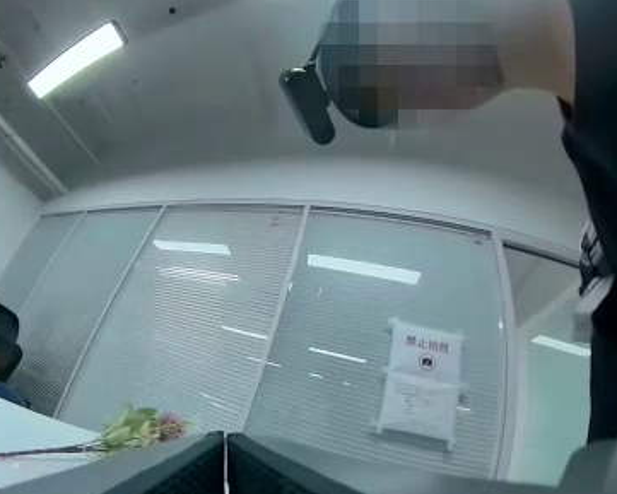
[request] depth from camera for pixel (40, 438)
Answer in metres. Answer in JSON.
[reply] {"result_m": 0.171}
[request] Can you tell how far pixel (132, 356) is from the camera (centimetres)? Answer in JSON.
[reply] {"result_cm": 115.4}
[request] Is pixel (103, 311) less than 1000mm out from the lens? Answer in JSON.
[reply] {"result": false}
